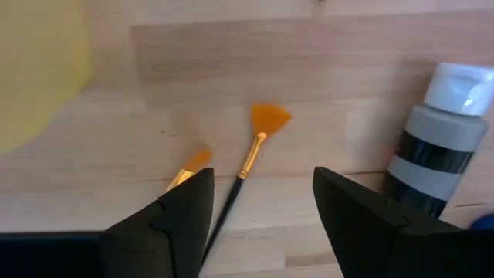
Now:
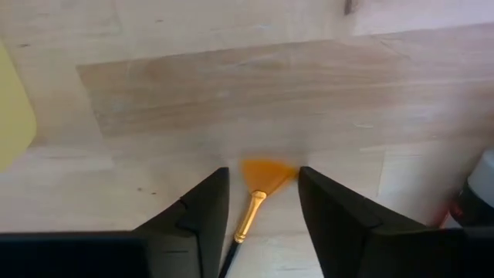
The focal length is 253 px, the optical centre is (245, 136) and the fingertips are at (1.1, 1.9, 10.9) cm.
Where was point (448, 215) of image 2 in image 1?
[394, 154]
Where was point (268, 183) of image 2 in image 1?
[269, 125]
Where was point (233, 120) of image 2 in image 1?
[241, 74]
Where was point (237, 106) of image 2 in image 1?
[245, 62]
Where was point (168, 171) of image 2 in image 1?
[187, 116]
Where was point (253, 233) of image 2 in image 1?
[254, 171]
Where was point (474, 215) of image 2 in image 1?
[418, 154]
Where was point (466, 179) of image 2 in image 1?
[404, 127]
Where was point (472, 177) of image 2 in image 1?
[409, 125]
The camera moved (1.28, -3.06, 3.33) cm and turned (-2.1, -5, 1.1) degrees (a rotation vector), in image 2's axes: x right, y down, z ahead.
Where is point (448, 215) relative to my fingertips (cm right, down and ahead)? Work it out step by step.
In image 1: (394, 154)
Lens distortion: small
Without the rotation = (394, 154) rotated by (2.1, 5, -1.1) degrees = (425, 142)
Shift in y = 142 − 215 = -73 px
Pixels from centre = 142 − 136 = 6 px
Depth = (focal length × move down − pixels from centre × move ahead) / shift = (253 × (-3.06) − 6 × 3.33) / (-73) = (-774.18 − 19.98) / (-73) = -794.16 / (-73) = 10.9 cm
Right of the camera ≈ 8.9 cm
Down from the camera ≈ 3.4 cm
From the fingertips = (right, down, depth) − fingertips = (8.9, 3.4, 10.9) − (1.1, 1.9, 10.9) = (7.8, 1.5, 0.0) cm
Would closing now pinch that exact spot? no
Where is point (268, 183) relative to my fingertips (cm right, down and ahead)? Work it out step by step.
In image 1: (269, 125)
Lens distortion: small
Without the rotation = (269, 125) rotated by (2.1, 5, -1.1) degrees = (291, 115)
Shift in y = 115 − 183 = -68 px
Pixels from centre = 115 − 136 = -21 px
Depth = (focal length × move down − pixels from centre × move ahead) / shift = (253 × (-3.06) − (-21) × 3.33) / (-68) = (-774.18 − (-69.93)) / (-68) = -704.25 / (-68) = 10.4 cm
Right of the camera = (x − centre x) × depth / focal length = (268 − 245) × 10.4 / 253 = 0.9 cm
Down from the camera = (y − centre y) × depth / focal length = (183 − 136) × 10.4 / 253 = 1.9 cm
From the fingertips = (right, down, depth) − fingertips = (0.9, 1.9, 10.4) − (1.1, 1.9, 10.9) = (-0.2, 0.0, -0.5) cm
Would closing now pinch that exact spot? yes
